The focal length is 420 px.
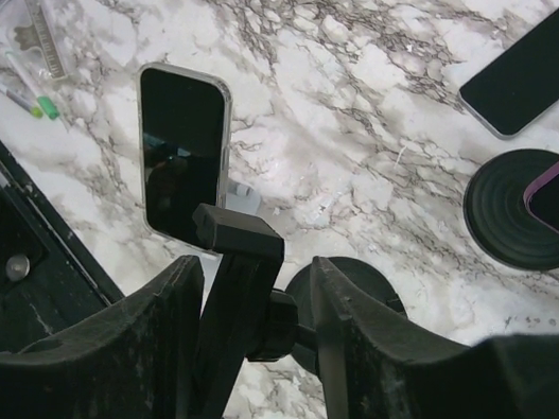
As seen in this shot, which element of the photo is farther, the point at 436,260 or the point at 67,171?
the point at 67,171

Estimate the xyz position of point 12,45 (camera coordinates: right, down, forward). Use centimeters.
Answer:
(-33.8, -20.8, 51.3)

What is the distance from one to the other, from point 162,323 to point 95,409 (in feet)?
0.116

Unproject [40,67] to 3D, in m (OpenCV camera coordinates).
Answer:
(-0.299, -0.178, 0.511)

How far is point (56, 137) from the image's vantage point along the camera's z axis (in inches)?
19.44

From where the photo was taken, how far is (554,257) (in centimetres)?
36.1

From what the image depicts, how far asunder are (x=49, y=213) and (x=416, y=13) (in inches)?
18.42

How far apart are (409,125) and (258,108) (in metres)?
0.160

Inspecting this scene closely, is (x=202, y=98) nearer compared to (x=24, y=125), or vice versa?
(x=202, y=98)

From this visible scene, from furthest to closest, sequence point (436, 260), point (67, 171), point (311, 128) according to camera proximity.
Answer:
point (67, 171) > point (311, 128) > point (436, 260)

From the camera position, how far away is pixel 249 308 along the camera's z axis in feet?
0.433

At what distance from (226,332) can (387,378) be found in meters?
0.091

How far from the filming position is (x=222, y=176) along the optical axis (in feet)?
1.033

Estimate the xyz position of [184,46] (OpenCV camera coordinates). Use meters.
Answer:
(-0.113, -0.194, 0.491)

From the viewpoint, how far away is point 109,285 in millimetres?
441

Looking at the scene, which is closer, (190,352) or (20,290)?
(190,352)

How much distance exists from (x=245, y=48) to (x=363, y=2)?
5.52 inches

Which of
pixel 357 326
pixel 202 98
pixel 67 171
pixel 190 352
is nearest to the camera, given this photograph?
pixel 357 326

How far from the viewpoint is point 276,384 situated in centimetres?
38.9

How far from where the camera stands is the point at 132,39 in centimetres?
50.6

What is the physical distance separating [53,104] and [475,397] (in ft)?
1.875

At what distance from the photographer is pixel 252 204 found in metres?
0.424

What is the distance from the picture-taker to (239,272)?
132 millimetres
